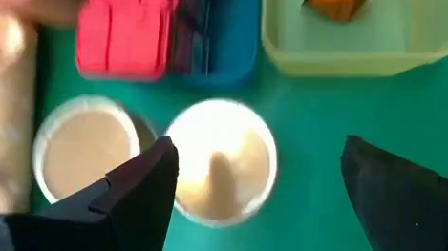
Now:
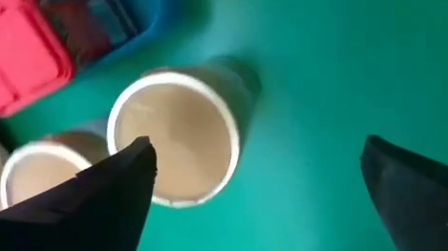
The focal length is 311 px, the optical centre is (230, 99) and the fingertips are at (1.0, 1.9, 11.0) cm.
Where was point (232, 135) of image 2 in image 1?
[270, 174]
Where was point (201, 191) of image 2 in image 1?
[220, 214]
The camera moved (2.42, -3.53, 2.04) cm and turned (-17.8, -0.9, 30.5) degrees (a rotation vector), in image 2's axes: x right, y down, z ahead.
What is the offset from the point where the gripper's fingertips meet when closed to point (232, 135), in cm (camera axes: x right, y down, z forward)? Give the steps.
Same point in image 1: (270, 174)
Lens distortion: small
With the camera's turn undone = (270, 174) rotated by (17.8, 0.9, -30.5) degrees = (281, 49)
Parallax in y = 49 − 135 = -86 px
Pixels from centre = 49 − 99 = -50 px
Depth = (focal length × move down − pixels from centre × move ahead) ÷ parallax = (311 × (-3.53) − (-50) × 2.04) ÷ (-86) = (-1097.83 − (-102)) ÷ (-86) = -995.83 ÷ (-86) = 11.6 cm
Right of the camera = (x − centre x) × depth ÷ focal length = (232 − 230) × 11.6 ÷ 311 = 0.1 cm
Down from the camera = (y − centre y) × depth ÷ focal length = (135 − 99) × 11.6 ÷ 311 = 1.3 cm
Offset = (right, down, depth) − fingertips = (0.1, 1.3, 11.6) − (1.0, 1.9, 11.0) = (-0.9, -0.6, 0.6) cm
Between the fingers? maybe
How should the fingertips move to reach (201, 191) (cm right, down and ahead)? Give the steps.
Same point in image 1: (220, 214)
Lens distortion: small
With the camera's turn undone = (220, 214) rotated by (17.8, 0.9, -30.5) degrees = (257, 106)
Parallax in y = 106 − 191 = -85 px
Pixels from centre = 106 − 99 = 7 px
Depth = (focal length × move down − pixels from centre × move ahead) ÷ parallax = (311 × (-3.53) − 7 × 2.04) ÷ (-85) = (-1097.83 − 14.28) ÷ (-85) = -1112.11 ÷ (-85) = 13.1 cm
Right of the camera = (x − centre x) × depth ÷ focal length = (201 − 230) × 13.1 ÷ 311 = -1.2 cm
Down from the camera = (y − centre y) × depth ÷ focal length = (191 − 99) × 13.1 ÷ 311 = 3.9 cm
Offset = (right, down, depth) − fingertips = (-1.2, 3.9, 13.1) − (1.0, 1.9, 11.0) = (-2.2, 2.0, 2.1) cm
Between the fingers? no
